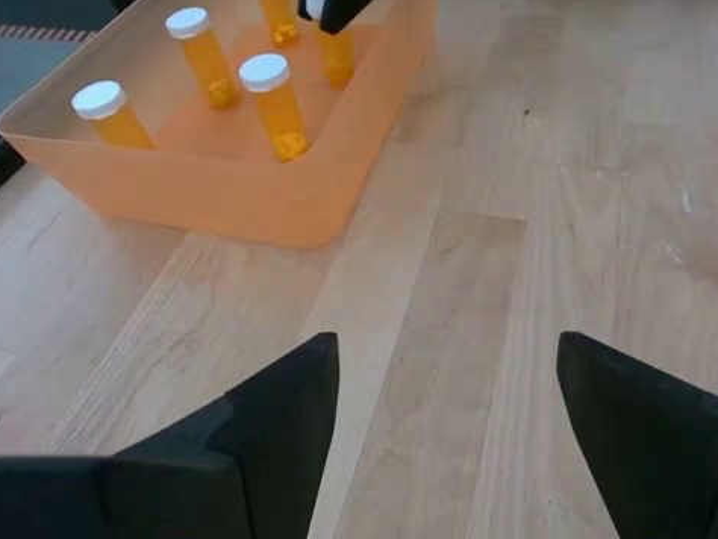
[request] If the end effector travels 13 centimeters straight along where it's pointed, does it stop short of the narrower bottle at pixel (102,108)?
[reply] Yes
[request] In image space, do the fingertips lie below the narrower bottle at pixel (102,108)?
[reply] Yes.
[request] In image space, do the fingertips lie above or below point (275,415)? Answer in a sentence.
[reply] The fingertips appear above point (275,415) in the image.
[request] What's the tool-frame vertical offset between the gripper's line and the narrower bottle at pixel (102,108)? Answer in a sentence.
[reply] In the gripper frame, the vertical correction needed to align with the narrower bottle at pixel (102,108) is 4.9 centimeters up.
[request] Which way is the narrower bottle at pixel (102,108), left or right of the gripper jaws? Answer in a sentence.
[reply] Measured against the claw, the narrower bottle at pixel (102,108) lies left.
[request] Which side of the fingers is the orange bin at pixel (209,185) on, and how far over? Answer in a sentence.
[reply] The arm's lateral step to align the jaws with the orange bin is 10.4 centimeters to the left.
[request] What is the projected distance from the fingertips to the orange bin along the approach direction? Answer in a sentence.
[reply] Looking down the gripper's axis, the fingertips are behind the orange bin by 13.5 centimeters.
